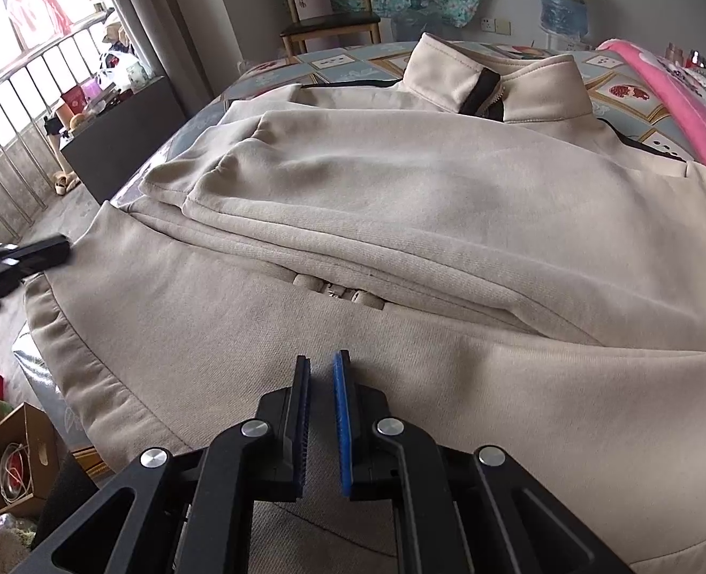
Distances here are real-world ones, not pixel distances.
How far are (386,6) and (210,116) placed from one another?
1.660 metres

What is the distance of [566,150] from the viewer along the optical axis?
0.585 feet

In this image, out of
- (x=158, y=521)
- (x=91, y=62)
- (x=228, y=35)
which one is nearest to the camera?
(x=158, y=521)

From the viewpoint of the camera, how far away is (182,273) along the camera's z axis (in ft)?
0.551

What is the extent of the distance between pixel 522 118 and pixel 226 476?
0.978ft

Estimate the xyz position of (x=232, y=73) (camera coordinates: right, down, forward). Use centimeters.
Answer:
(-60.2, -111.7, 136.5)

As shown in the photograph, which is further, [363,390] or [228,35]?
[228,35]

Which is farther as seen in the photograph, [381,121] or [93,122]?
[93,122]

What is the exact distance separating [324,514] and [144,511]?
64 millimetres

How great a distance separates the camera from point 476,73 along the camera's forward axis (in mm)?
227

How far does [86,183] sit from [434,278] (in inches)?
58.50

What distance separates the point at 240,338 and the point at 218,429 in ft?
0.139

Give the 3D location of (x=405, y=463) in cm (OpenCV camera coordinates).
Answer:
(1.3, 4.0, 6.7)

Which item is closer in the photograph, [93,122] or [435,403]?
[435,403]

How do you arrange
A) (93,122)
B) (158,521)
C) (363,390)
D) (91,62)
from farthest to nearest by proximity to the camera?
1. (91,62)
2. (93,122)
3. (363,390)
4. (158,521)

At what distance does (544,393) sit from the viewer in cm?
10.2

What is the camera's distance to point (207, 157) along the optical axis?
238 millimetres

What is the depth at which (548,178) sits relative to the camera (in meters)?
0.172

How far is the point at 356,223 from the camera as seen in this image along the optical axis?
0.147 meters

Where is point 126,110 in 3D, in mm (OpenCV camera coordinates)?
(-912, -737, 966)

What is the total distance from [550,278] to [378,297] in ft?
0.244

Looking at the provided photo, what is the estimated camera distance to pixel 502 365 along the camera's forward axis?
0.112 meters

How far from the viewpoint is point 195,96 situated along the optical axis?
124.6 centimetres
